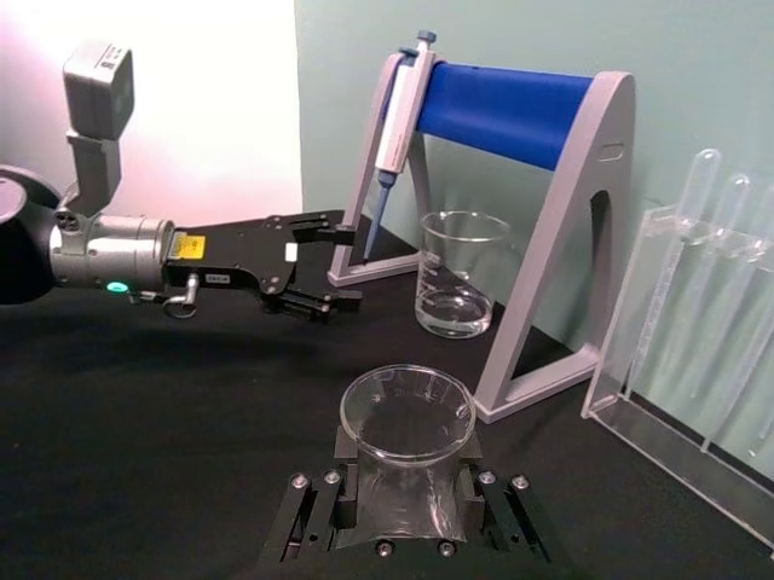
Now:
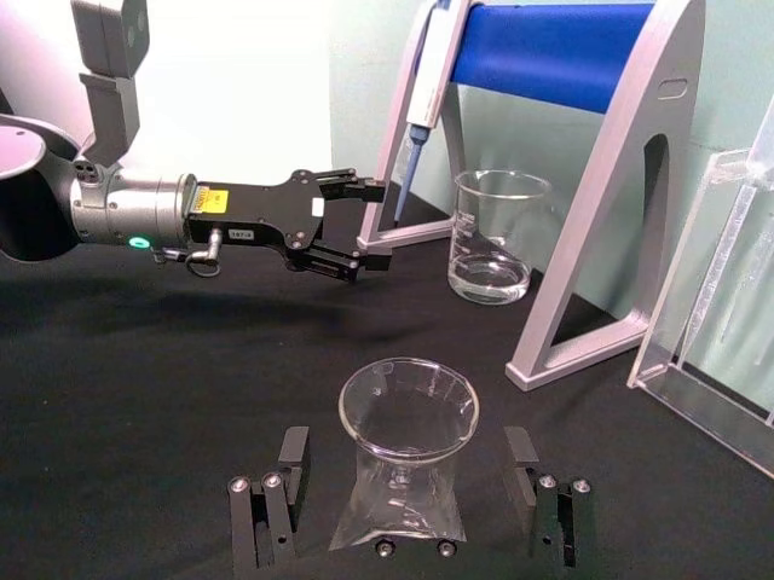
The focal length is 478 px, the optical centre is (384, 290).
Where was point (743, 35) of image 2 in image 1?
[670, 104]
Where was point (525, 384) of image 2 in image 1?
[487, 417]
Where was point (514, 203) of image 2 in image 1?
[476, 244]
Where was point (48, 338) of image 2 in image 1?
[19, 379]
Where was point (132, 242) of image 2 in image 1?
[110, 286]
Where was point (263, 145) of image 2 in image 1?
[234, 176]
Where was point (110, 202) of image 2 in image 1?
[90, 249]
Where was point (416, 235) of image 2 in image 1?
[385, 269]
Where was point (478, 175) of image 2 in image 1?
[442, 216]
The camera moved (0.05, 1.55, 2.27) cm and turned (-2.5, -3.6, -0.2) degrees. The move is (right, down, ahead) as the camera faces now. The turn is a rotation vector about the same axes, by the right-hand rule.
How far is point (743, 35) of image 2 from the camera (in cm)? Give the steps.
Same point in image 1: (670, 104)
Lens distortion: small
With the camera's turn undone = (670, 104) rotated by (2.5, 3.6, 0.2) degrees = (719, 72)
Shift in y = 72 − 35 = 37 px
Pixels from centre = 72 − 290 = -218 px
Depth = (focal length × move down − pixels from centre × move ahead) / shift = (478 × 1.55 − (-218) × 2.27) / 37 = (740.9 − (-494.86)) / 37 = 1235.76 / 37 = 33.4 cm
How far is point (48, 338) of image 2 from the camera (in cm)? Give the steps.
Same point in image 1: (19, 379)
Lens distortion: small
With the camera's turn undone = (19, 379) rotated by (2.5, 3.6, 0.2) degrees = (66, 353)
Shift in x = 66 − 48 = 18 px
Pixels from centre = 66 − 384 = -318 px
Depth = (focal length × move right − pixels from centre × move ahead) / shift = (478 × 0.05 − (-318) × 2.27) / 18 = (23.9 − (-721.86)) / 18 = 745.76 / 18 = 41.4 cm
